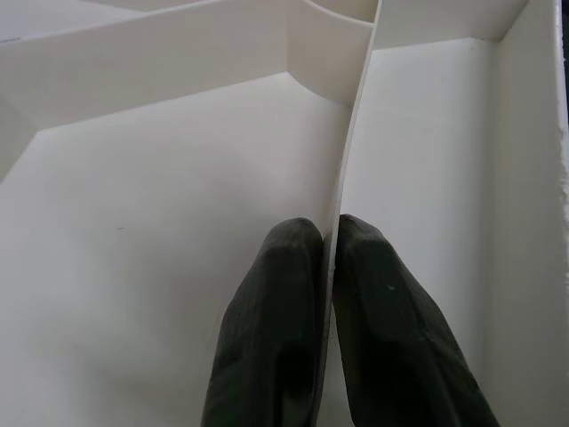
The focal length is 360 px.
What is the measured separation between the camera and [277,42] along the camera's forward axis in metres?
0.144

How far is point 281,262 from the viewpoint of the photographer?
68mm

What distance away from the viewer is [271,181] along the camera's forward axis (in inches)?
5.35

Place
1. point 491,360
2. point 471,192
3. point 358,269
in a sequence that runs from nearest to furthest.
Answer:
point 358,269 < point 491,360 < point 471,192

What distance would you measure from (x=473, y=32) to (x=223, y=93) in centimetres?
11.1

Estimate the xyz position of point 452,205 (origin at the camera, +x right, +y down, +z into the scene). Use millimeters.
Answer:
(56, -1, 124)

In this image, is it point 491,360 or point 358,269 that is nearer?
point 358,269

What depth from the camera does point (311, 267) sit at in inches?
2.81

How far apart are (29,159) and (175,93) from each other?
6.9cm

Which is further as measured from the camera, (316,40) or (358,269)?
(316,40)

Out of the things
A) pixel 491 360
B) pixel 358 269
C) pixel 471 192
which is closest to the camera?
pixel 358 269

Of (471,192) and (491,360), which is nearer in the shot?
(491,360)

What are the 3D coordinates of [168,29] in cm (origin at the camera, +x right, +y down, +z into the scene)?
(-4.6, -6.8, 13.7)

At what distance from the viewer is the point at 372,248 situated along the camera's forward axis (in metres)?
0.072

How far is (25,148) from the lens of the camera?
0.513ft

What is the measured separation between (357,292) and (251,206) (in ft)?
0.238

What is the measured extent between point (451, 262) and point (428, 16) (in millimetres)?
100

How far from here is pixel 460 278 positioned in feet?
0.365

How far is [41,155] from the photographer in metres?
0.155

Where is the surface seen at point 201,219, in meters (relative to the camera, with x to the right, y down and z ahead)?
(-0.032, 0.004, 0.128)

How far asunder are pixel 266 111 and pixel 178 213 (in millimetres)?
55

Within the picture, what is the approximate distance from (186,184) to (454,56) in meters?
0.127

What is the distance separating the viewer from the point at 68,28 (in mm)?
134
